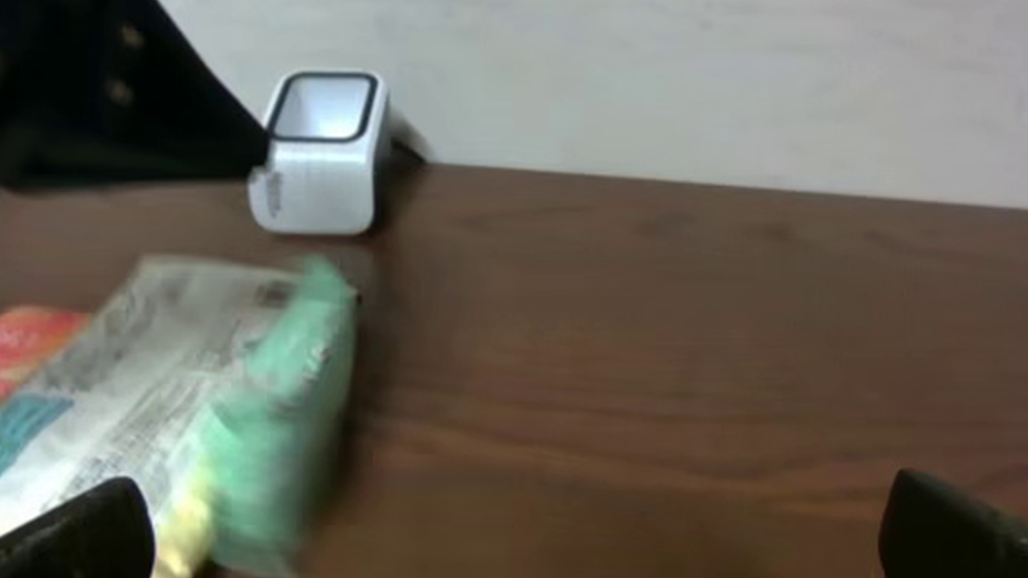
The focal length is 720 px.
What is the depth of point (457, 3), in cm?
55.9
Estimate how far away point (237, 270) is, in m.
0.395
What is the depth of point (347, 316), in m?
0.365
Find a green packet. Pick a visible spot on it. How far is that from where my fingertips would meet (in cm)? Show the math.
Where the fingertips would meet: pixel (506, 546), depth ≈ 9.5 cm
Green packet: pixel (276, 415), depth ≈ 29.6 cm
Forward = object depth − fingertip depth = 29.6 − 9.5 = 20.1 cm
Right of the fingertips ≈ -9.5 cm
Down from the fingertips ≈ 2.0 cm
Distance = √(forward² + right² + down²) = √(20.1² + (-9.5)² + 2.0²) = 22.3 cm
